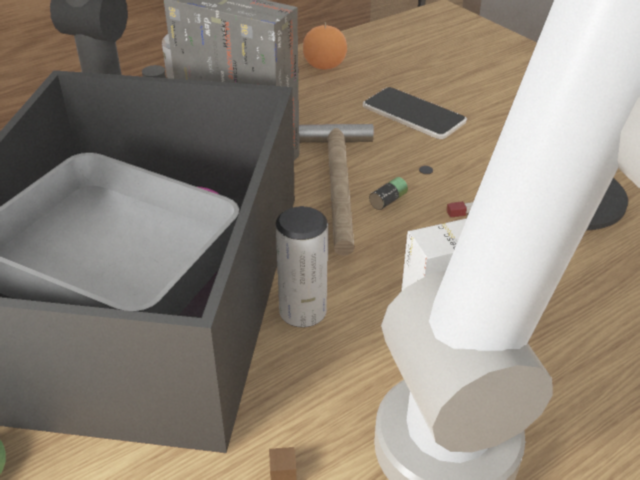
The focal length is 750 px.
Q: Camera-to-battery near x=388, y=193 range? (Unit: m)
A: 0.987 m
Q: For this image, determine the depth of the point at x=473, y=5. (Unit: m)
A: 1.611 m
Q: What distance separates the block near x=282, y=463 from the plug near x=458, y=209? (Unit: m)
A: 0.442 m
